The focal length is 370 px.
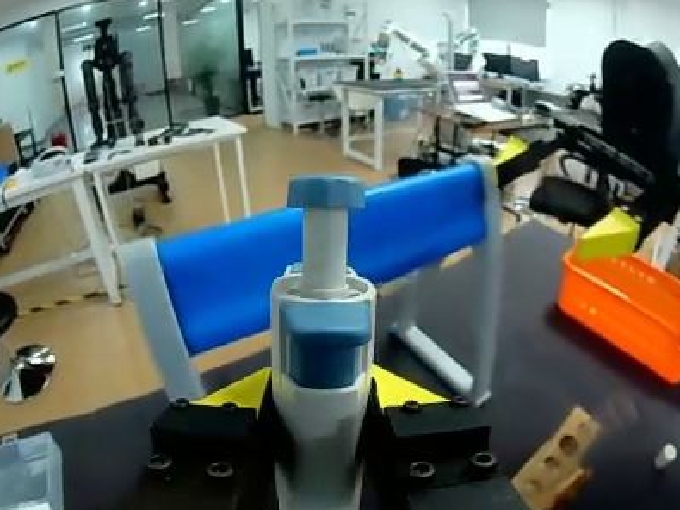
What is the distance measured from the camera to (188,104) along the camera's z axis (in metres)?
4.958

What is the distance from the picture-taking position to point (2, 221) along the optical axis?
205.0cm

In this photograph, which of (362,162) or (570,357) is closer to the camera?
(570,357)

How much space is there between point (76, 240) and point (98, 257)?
107.3 centimetres

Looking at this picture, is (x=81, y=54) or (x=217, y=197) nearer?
(x=217, y=197)

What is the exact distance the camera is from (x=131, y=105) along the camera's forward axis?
2.410 metres

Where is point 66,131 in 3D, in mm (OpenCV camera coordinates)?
(-3975, -1747, 4002)

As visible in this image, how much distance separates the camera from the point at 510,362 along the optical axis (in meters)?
0.445

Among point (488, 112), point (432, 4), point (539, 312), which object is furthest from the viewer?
point (432, 4)

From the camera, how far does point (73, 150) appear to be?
419.2cm

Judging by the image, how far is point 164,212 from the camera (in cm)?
255.8

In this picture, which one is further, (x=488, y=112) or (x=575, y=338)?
(x=488, y=112)

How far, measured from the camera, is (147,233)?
2293mm

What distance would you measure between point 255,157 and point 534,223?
3.270 meters

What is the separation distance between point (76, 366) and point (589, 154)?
183.4 cm

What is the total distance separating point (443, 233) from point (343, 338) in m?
0.220

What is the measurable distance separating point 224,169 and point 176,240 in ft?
10.901

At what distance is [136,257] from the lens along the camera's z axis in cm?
17.0

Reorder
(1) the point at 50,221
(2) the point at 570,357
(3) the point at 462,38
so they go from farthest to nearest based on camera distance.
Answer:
(3) the point at 462,38 → (1) the point at 50,221 → (2) the point at 570,357

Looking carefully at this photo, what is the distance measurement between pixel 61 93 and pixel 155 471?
5.826 metres

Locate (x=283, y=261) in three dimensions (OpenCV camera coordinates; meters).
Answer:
(-0.034, 0.004, 0.219)

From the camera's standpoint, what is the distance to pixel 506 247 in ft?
2.246

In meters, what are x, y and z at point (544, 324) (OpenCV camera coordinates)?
(0.319, 0.112, 0.499)
